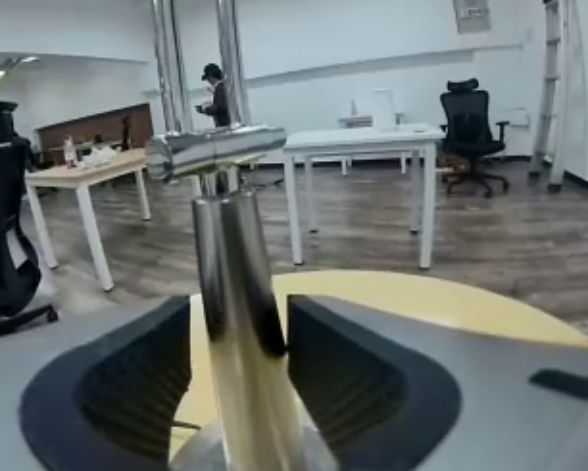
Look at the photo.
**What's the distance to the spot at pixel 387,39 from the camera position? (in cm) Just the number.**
324.1

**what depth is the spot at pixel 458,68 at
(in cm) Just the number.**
319.1

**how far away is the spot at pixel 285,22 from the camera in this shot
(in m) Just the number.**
3.430

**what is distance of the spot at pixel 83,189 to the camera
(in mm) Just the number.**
1392

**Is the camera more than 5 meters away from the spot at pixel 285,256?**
no

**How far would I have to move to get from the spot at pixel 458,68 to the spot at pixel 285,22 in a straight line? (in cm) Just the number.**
248.7

